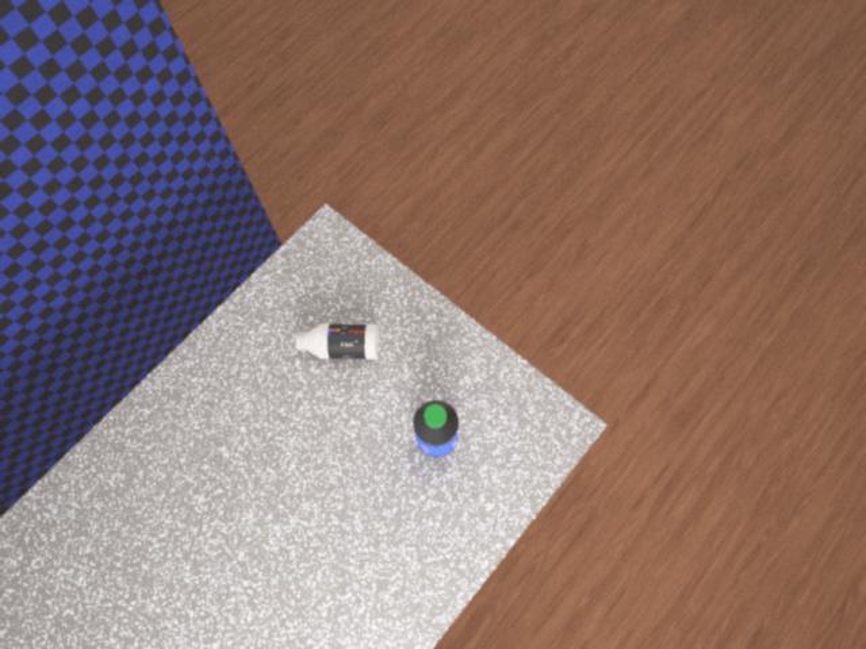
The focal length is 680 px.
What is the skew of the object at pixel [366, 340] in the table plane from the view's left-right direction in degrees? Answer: 1 degree
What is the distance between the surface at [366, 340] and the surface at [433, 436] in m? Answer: 0.206m
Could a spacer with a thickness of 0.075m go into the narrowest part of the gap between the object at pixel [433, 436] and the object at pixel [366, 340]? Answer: Yes
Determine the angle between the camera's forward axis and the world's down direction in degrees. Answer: 20 degrees
